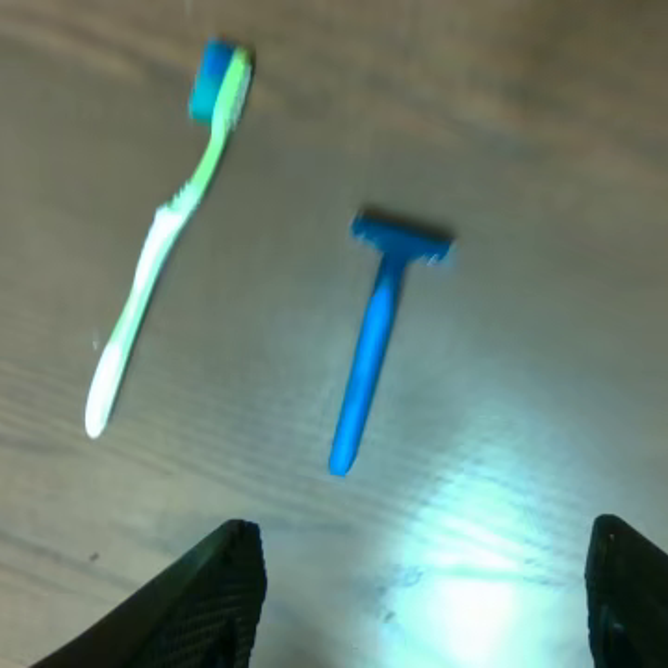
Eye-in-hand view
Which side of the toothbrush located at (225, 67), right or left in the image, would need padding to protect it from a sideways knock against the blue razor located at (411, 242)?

right

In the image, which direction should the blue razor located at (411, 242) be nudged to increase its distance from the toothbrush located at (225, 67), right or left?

right

